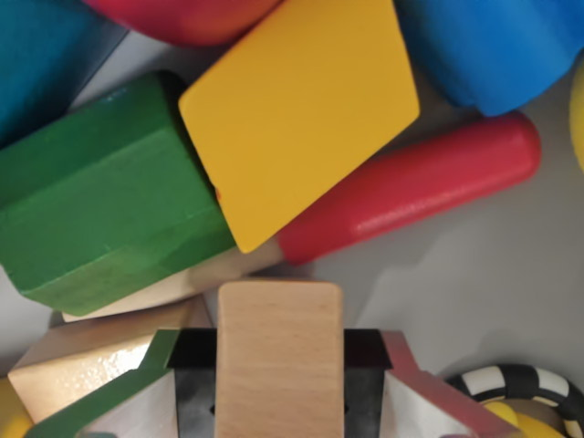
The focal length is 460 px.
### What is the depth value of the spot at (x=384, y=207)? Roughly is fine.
Roughly 11 centimetres.

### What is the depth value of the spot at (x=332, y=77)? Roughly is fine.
Roughly 8 centimetres.

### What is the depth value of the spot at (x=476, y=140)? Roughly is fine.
Roughly 10 centimetres.

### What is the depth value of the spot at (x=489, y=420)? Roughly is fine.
Roughly 7 centimetres.

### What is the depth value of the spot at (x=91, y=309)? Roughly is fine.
Roughly 9 centimetres.

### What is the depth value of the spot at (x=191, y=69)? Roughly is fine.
Roughly 11 centimetres.

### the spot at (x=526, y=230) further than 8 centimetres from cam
Yes.

